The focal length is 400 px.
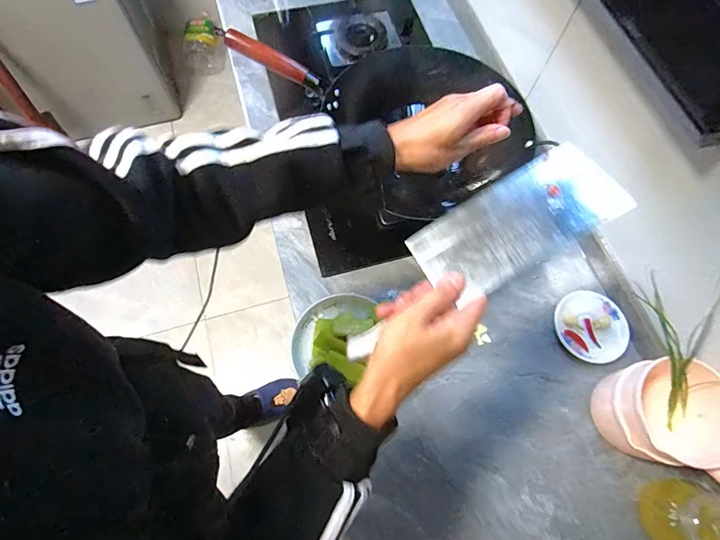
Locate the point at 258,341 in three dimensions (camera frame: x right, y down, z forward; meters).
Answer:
(-0.371, 0.262, 1.475)

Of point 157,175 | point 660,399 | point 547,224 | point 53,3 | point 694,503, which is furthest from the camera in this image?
point 53,3

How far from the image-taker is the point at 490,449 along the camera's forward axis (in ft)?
2.130

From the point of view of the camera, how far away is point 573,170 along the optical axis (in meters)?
0.376

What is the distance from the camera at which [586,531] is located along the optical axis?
0.602m

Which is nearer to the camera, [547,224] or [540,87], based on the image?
[547,224]

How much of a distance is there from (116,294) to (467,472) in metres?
1.268

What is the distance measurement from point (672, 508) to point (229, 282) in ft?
4.398

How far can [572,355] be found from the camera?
70.4 cm

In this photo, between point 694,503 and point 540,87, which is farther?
point 540,87

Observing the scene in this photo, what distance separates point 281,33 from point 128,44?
0.727m

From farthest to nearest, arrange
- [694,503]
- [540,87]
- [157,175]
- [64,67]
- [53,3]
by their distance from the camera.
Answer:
[64,67] → [53,3] → [540,87] → [694,503] → [157,175]

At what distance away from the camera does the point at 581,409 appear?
2.219 ft

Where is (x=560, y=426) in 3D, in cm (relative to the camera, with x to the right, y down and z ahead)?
(33.2, 25.9, 66.5)

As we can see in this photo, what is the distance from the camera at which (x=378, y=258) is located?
2.533ft

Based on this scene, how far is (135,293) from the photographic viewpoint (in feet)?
4.572

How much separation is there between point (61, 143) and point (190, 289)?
50.33 inches

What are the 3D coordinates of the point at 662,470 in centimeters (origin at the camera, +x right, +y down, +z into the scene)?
(46.4, 30.8, 61.7)

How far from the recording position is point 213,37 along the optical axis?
68.94 inches

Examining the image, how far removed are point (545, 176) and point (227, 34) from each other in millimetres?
582

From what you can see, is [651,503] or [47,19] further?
[47,19]

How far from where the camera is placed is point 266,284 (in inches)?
59.33

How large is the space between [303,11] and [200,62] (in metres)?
1.034
